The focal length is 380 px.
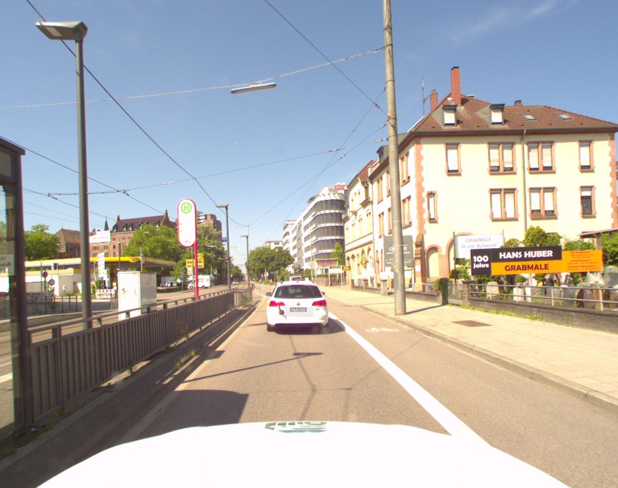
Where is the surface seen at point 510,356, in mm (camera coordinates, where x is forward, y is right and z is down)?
(6451, 3380, 1889)

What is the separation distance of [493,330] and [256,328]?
6195mm

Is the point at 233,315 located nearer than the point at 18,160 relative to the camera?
No

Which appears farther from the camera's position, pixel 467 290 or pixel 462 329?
pixel 467 290

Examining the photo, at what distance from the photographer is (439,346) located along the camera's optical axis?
26.2 feet

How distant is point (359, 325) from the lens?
11.6m

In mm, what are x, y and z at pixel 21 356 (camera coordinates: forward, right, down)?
(3194, -2567, 988)

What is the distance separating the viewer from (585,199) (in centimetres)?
3001

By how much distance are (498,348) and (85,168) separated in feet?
24.1

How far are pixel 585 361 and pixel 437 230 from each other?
76.8 ft

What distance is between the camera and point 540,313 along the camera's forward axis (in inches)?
404

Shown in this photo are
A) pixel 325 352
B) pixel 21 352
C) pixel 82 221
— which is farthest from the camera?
pixel 325 352

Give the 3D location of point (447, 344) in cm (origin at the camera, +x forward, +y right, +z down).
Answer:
(828, 300, 217)

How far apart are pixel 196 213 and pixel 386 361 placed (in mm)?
7591

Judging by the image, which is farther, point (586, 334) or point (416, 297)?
point (416, 297)

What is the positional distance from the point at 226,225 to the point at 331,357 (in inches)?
433

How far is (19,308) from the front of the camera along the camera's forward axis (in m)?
3.30

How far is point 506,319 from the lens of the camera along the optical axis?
34.6 feet

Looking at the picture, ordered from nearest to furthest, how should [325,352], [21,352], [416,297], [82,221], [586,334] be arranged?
[21,352] < [82,221] < [325,352] < [586,334] < [416,297]

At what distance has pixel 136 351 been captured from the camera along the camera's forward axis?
5.70m

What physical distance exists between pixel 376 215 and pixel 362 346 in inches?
1249

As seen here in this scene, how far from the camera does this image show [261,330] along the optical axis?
10.7m

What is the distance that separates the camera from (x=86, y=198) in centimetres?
477
